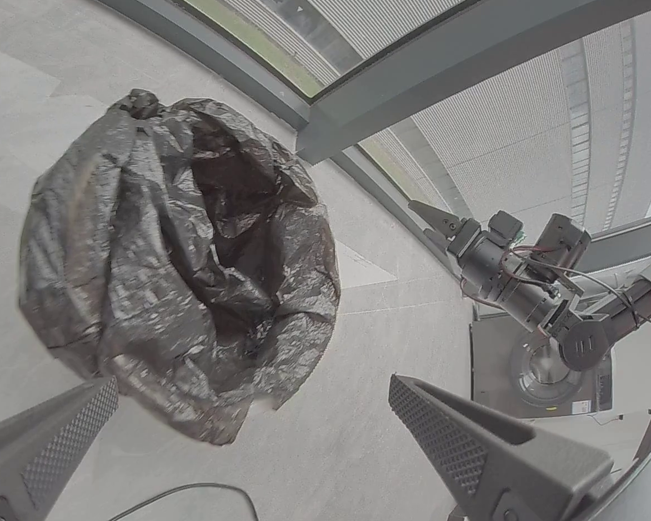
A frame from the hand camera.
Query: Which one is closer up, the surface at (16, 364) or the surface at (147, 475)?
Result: the surface at (16, 364)
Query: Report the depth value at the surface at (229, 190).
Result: about 26.6cm
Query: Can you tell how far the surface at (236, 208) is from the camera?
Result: about 27.6cm
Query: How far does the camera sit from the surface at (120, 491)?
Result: about 25.9cm
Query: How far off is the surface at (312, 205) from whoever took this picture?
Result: about 26.7cm
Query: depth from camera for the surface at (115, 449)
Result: about 27.1cm
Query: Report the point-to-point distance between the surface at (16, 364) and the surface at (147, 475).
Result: about 23.1cm
